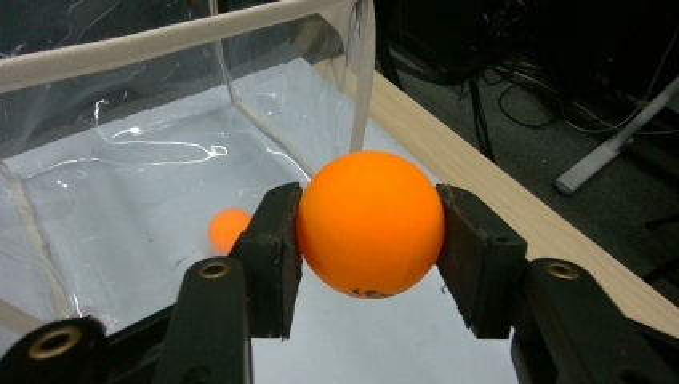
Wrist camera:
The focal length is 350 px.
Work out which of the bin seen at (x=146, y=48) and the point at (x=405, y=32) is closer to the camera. the bin seen at (x=146, y=48)
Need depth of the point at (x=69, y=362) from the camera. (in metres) 0.050 metres
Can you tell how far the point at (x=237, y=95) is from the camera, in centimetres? 42.6 centimetres
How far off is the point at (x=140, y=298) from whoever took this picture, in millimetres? 279 millimetres
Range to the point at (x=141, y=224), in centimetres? 31.8 centimetres
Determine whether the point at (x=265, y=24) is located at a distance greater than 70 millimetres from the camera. yes
